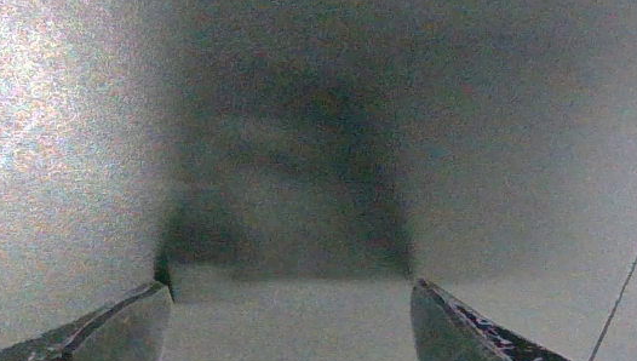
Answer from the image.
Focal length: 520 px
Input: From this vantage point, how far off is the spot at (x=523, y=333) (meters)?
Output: about 0.164 m
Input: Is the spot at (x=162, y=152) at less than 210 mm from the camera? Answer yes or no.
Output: yes
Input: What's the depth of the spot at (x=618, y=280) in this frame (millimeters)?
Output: about 155 mm
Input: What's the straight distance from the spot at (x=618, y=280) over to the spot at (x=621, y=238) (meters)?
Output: about 0.017 m
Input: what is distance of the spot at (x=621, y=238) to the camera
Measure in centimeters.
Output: about 14.7 cm
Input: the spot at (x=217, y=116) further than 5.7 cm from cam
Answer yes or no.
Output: yes
